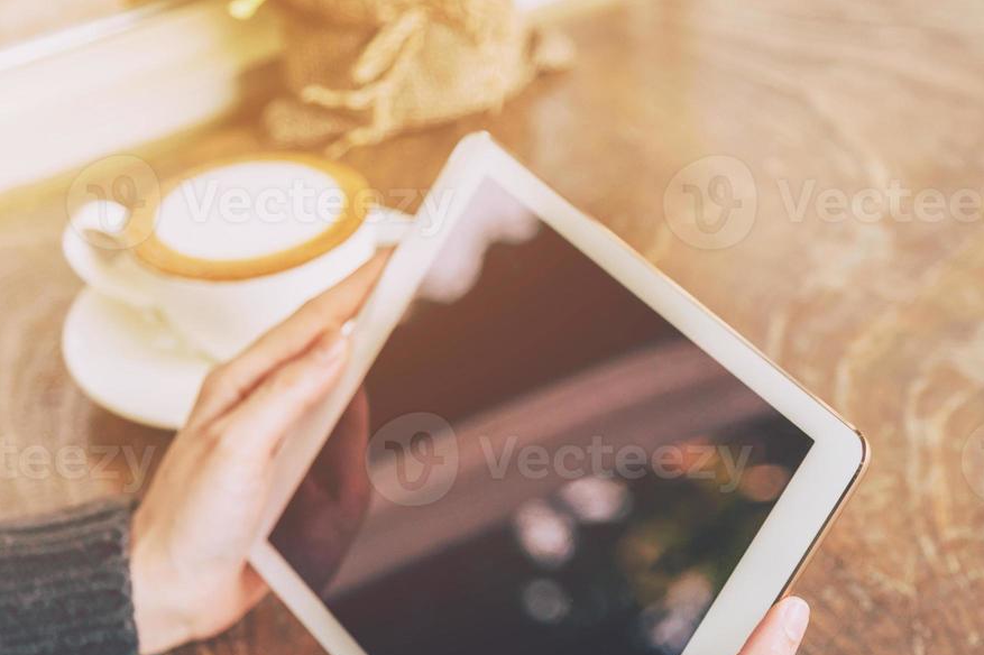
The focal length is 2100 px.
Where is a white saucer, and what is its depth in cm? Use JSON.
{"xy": [130, 362], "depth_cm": 82.0}
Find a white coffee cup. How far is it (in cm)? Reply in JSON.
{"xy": [232, 246], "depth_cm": 79.2}
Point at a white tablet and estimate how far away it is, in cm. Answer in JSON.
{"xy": [542, 476], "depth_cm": 67.1}
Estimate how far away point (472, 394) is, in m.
0.694
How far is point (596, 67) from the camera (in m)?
1.015
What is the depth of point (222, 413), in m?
0.742
